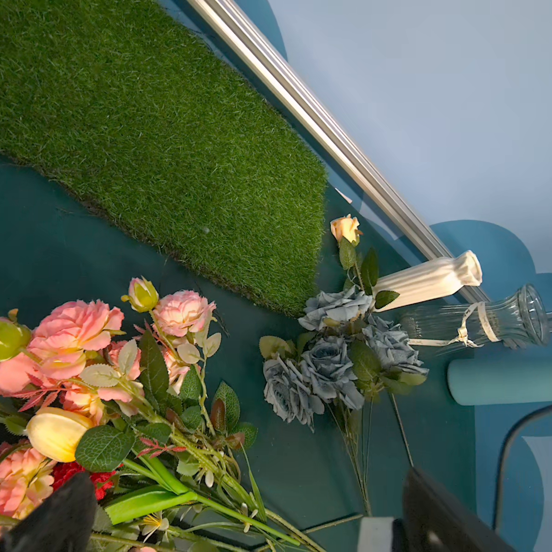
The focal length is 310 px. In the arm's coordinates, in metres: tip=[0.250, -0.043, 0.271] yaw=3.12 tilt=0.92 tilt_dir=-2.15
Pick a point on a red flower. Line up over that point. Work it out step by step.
Red flower: pixel (105, 480)
Where the gripper would land: (112, 426)
Gap right in the picture ≈ 0.000 m
Gap up in the picture ≈ -0.036 m
Picture right, in the arm's axes = (cos(yaw), sin(yaw)) = (cos(3.12), sin(3.12)) = (-1.000, 0.022)
Picture up, in the arm's axes = (-sin(yaw), cos(yaw)) = (-0.022, -1.000)
Move = gap right × picture right + gap up × picture up = 0.000 × (-1.000, 0.022) + (-0.036) × (-0.022, -1.000) = (0.001, 0.036) m
Goal = tip + move = (0.250, -0.043) + (0.001, 0.036) = (0.251, -0.007) m
Distance to move = √(0.001² + 0.036²) = 0.036 m
Already lined up (within 0.02 m)? 0.036 ≥ 0.02, so no
